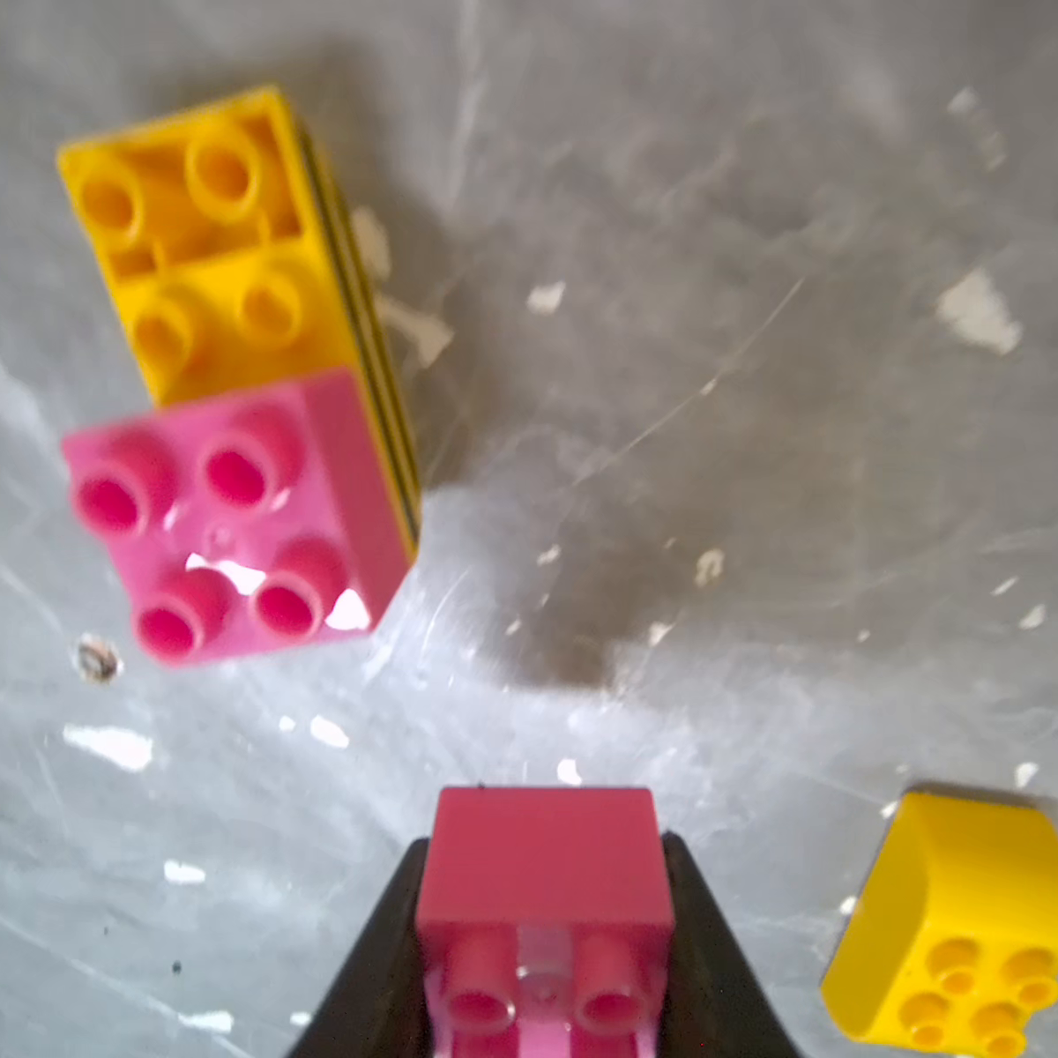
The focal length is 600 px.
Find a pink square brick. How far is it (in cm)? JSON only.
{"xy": [542, 909], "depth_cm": 7.4}
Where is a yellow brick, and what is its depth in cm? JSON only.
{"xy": [953, 953], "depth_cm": 12.2}
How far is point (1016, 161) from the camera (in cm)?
9.3
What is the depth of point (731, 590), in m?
0.119
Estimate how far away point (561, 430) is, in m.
0.109
